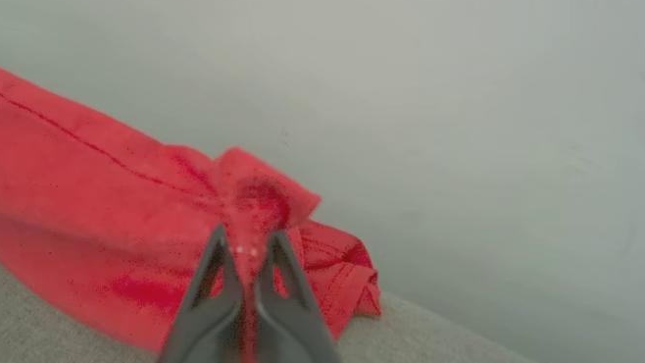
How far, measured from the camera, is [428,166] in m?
0.402

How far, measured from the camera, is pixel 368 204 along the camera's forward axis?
447 millimetres

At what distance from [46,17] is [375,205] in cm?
36.6

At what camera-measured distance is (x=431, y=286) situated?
0.478 m

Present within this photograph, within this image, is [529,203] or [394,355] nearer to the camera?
[394,355]

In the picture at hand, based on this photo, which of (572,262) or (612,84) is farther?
(572,262)

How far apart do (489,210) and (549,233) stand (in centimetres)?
4.7

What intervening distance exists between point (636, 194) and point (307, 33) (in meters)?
0.254

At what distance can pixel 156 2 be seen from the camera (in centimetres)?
39.3

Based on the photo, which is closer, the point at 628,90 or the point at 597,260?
the point at 628,90

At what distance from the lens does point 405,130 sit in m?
0.391

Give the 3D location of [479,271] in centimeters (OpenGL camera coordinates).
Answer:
(13.7, -8.0, -44.9)

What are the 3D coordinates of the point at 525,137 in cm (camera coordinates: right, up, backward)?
(13.9, 3.0, -36.2)

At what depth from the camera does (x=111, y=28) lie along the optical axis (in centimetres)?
42.4

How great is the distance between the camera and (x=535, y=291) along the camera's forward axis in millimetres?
440

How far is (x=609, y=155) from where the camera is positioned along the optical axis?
1.151ft

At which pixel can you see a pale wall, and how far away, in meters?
(403, 8), 0.335 meters

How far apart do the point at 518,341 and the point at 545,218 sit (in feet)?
0.497
